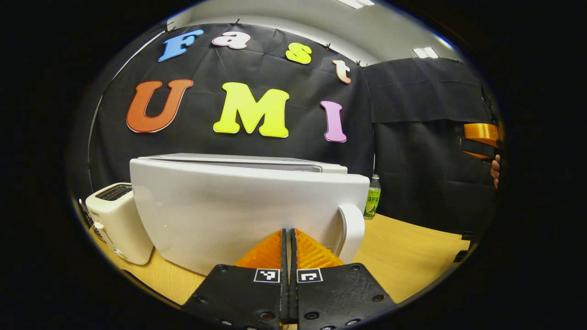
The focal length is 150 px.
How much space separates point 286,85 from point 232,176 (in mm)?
724

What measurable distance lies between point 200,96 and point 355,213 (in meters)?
0.68

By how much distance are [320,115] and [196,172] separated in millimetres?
732

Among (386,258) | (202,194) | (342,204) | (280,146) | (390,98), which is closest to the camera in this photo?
(202,194)

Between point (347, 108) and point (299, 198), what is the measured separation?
34.97 inches

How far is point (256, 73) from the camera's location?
0.58 meters

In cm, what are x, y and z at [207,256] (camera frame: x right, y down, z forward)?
(-10.4, 12.5, 12.6)

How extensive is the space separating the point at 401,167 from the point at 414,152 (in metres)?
0.15

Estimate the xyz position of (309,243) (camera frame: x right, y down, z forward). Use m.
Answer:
(0.016, 0.076, 0.112)

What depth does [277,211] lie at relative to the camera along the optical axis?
0.14 meters

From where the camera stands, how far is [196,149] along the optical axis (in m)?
0.47

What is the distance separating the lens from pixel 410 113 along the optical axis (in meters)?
0.67

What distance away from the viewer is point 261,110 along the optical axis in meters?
0.60

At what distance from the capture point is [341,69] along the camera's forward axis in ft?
2.67

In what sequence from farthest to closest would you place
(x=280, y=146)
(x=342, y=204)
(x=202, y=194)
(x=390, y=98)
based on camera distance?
(x=390, y=98) → (x=280, y=146) → (x=342, y=204) → (x=202, y=194)

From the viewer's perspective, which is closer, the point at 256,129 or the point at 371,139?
the point at 256,129

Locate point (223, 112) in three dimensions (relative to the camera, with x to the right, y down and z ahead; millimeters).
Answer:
(-281, -259, 521)

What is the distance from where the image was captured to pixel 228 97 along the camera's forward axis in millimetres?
523

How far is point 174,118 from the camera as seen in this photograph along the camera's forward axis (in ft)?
1.34

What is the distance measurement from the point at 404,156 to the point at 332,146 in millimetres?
519

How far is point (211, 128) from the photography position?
501 mm

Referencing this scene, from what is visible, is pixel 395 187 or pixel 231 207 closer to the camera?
pixel 231 207

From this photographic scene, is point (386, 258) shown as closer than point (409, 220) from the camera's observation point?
Yes
